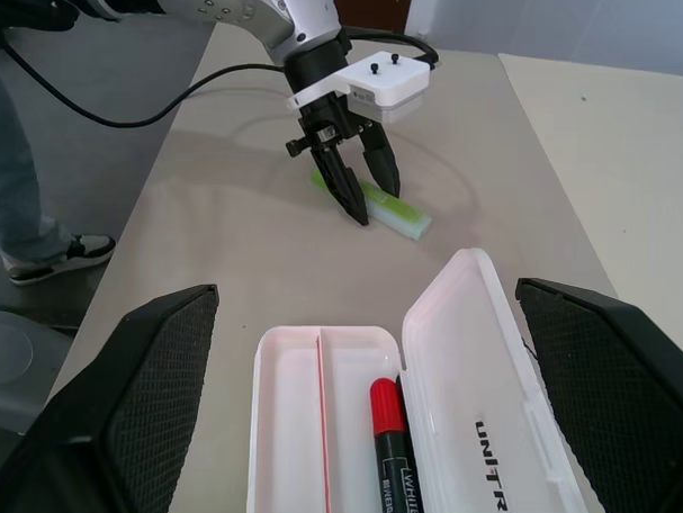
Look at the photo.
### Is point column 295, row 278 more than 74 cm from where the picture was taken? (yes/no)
No

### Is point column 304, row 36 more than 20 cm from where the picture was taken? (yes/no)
Yes

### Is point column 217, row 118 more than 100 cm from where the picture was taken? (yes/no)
No

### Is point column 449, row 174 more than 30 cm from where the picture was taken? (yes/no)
Yes

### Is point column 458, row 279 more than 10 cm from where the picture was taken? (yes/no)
Yes

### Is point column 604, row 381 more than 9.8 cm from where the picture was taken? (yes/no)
No

